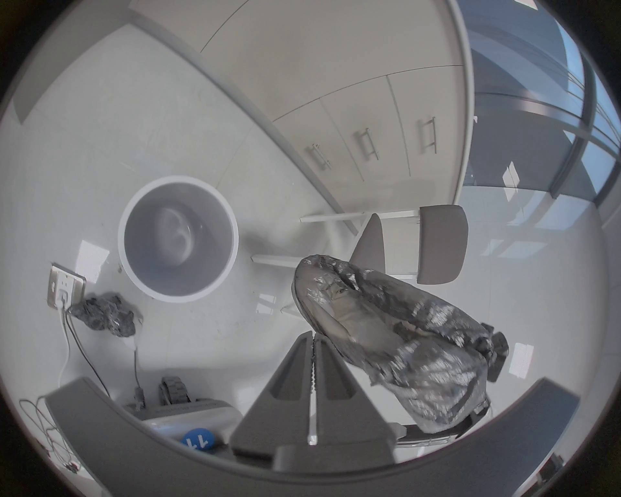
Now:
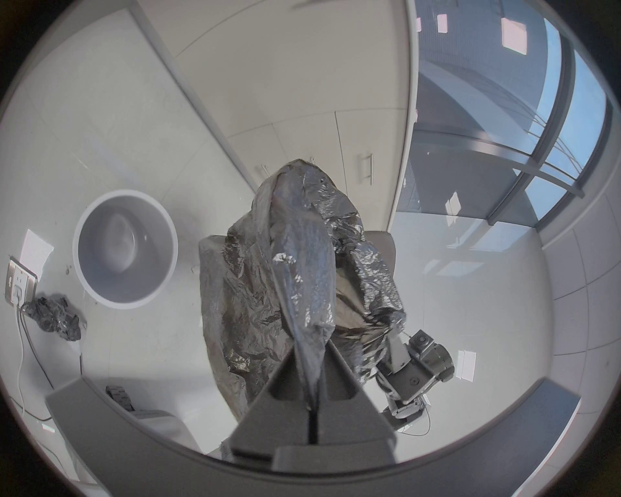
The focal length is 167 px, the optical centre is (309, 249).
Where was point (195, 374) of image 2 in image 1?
[256, 360]
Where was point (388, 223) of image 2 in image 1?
[455, 196]
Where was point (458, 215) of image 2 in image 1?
[518, 187]
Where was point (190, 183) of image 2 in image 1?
[241, 172]
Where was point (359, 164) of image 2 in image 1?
[420, 131]
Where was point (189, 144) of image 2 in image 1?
[234, 133]
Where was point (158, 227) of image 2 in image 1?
[215, 214]
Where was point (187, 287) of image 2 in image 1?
[247, 276]
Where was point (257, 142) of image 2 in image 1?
[305, 121]
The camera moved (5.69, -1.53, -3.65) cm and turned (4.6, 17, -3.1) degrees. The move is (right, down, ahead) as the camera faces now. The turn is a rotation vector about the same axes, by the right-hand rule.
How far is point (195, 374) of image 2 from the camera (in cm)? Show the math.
Same point in image 1: (256, 360)
Lens distortion: too large to triangulate
Depth ≈ 56.3 cm
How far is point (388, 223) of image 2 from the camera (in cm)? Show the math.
Same point in image 1: (455, 196)
Lens distortion: too large to triangulate
Depth ≈ 88.6 cm
